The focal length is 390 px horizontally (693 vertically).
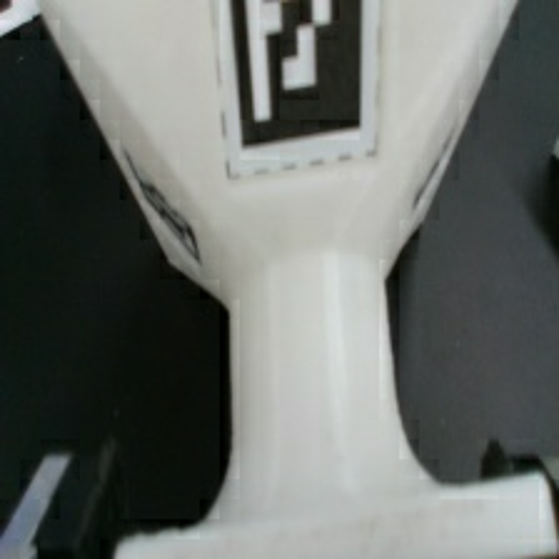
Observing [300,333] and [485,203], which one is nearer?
[300,333]

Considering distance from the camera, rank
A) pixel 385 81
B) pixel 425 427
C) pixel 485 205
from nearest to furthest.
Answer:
pixel 385 81 < pixel 425 427 < pixel 485 205

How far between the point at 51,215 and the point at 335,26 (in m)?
0.121

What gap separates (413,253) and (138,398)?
3.48 inches

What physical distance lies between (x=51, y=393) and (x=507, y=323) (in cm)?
13.7

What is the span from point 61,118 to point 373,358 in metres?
0.146

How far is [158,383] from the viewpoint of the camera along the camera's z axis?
0.117m

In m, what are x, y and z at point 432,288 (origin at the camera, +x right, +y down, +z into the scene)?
(0.046, 0.002, 0.122)

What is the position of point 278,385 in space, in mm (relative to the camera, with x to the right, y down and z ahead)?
(-1, 10, 60)

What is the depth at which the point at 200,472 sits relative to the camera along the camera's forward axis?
108 mm

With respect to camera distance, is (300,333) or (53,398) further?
(53,398)

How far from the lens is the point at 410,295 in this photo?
0.122 meters

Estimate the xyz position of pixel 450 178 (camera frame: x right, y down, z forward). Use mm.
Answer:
(57, -19, 136)

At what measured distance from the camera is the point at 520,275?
0.400 feet

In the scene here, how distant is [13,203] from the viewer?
145 millimetres

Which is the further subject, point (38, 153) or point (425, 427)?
point (38, 153)

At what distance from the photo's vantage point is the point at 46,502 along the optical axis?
0.070 m

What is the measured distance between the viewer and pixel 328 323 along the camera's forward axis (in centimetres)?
6.1

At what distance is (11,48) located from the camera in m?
0.175

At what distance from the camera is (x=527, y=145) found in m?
0.138

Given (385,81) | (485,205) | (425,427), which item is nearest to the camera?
(385,81)

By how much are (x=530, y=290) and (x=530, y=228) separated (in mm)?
14

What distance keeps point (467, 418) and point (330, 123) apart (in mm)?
75
